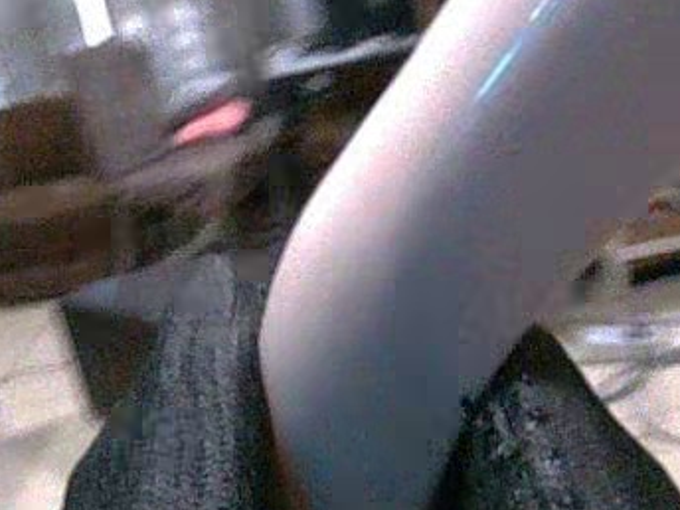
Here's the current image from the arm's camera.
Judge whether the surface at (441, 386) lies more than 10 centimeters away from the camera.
no

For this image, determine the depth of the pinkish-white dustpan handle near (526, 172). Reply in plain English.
Its depth is about 6.5 centimeters.

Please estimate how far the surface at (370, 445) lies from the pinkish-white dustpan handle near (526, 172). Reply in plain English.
~2.7 centimeters

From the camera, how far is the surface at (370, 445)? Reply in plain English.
Somewhere near 7.0 centimeters.

